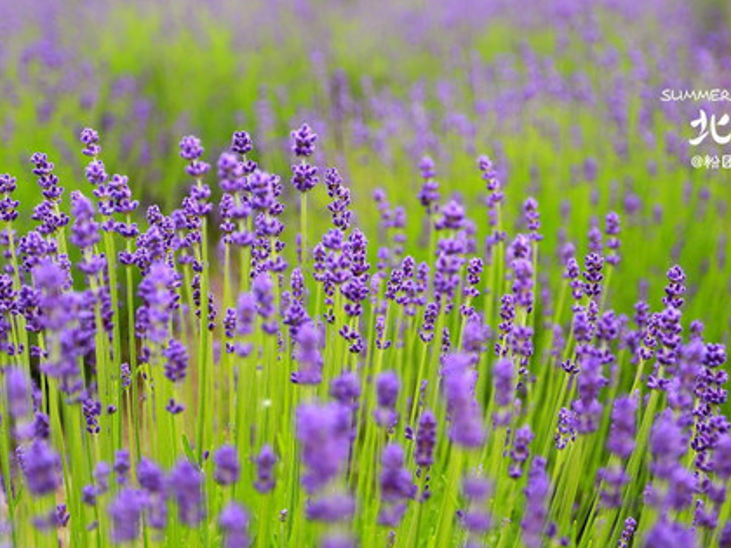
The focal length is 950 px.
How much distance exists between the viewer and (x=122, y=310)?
3038 millimetres

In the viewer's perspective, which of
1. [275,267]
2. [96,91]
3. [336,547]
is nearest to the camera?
[336,547]

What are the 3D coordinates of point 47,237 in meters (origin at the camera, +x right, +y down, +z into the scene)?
(-0.53, -0.06, 1.62)

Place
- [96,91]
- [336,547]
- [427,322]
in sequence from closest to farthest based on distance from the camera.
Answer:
[336,547] < [427,322] < [96,91]

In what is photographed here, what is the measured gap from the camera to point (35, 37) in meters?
5.44

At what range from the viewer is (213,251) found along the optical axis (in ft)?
13.8

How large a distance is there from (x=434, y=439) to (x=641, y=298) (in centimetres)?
144

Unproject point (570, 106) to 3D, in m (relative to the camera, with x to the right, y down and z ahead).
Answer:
(0.90, -0.74, 4.14)

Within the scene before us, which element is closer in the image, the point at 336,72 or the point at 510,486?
the point at 510,486

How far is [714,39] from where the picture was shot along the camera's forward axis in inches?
233

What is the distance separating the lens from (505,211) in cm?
303

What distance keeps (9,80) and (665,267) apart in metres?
2.98

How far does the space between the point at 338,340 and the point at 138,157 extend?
2.43 meters

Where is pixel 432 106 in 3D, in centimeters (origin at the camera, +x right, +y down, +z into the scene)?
(33, -82, 462)

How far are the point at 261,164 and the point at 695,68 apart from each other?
286cm

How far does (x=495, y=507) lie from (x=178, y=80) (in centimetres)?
361

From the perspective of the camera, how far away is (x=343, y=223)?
1729 millimetres

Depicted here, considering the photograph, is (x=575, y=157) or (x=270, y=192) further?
(x=575, y=157)

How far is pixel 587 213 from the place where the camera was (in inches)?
122

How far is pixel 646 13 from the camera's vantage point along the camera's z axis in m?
5.89

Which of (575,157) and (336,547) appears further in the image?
(575,157)

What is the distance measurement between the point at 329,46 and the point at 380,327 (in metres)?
4.10

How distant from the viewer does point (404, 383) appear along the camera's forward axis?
2.10m
